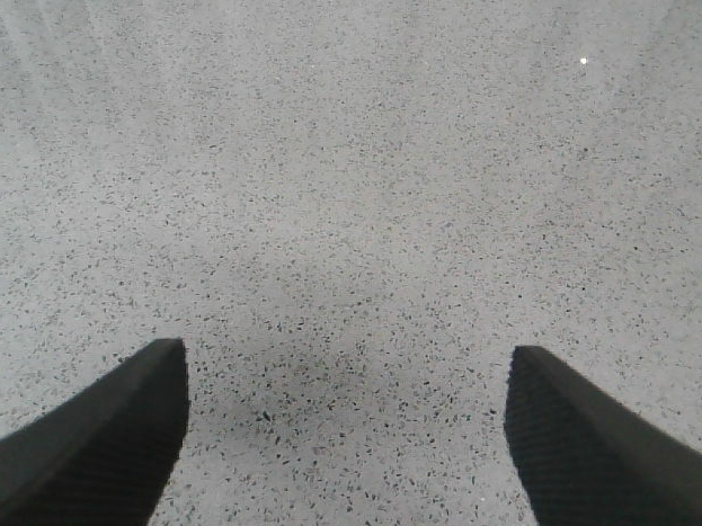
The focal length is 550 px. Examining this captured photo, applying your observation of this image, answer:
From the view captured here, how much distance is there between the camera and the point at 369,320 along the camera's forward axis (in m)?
0.32

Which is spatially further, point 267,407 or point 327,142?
point 327,142

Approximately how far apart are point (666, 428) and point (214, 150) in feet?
1.07

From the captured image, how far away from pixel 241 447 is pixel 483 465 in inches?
4.81

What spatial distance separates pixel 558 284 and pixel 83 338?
27.9 cm

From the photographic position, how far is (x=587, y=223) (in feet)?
1.22

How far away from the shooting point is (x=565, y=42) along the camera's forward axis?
1.568ft

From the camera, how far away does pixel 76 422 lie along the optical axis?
0.08 meters

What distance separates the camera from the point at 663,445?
3.13 inches

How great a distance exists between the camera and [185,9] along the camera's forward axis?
47.7 centimetres

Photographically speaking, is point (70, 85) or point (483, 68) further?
point (483, 68)

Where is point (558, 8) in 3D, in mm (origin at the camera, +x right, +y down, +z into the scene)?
(189, -232, 504)

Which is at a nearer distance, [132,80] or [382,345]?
[382,345]

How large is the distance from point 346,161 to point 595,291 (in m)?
0.18

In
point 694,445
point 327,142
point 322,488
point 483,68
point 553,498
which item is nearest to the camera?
point 553,498

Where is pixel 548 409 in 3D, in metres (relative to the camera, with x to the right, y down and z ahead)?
(0.035, 0.026, 0.099)

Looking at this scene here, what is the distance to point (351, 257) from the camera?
1.137 feet

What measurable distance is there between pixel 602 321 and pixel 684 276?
0.07 m

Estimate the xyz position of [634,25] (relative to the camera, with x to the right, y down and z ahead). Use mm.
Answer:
(254, -213, 496)

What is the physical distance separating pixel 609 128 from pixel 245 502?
362 mm

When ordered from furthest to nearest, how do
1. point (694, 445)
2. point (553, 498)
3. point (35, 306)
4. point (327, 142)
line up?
point (327, 142) > point (35, 306) > point (694, 445) > point (553, 498)

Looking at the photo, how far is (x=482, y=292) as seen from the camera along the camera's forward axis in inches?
13.32

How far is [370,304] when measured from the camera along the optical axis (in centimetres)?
33.0
